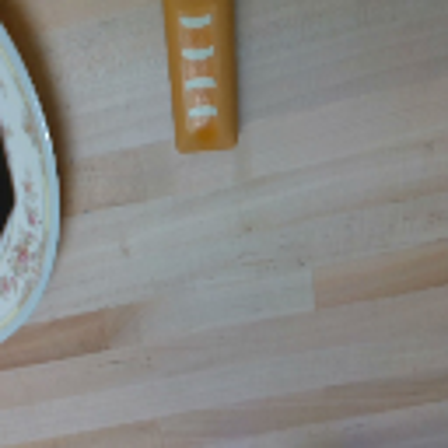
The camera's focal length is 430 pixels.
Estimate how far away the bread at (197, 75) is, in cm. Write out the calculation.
Real size ≈ 4.5 cm
Edges: (172, 77), (235, 73)
Size in the image = √((235 − 172)² + (77 − 73)²) = 63 px
Depth = focal length × real size / size in the image = 430 × 4.5 / 63 = 30.7 cm
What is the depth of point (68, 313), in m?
0.40
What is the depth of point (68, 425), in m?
0.45
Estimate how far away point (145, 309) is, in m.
0.40
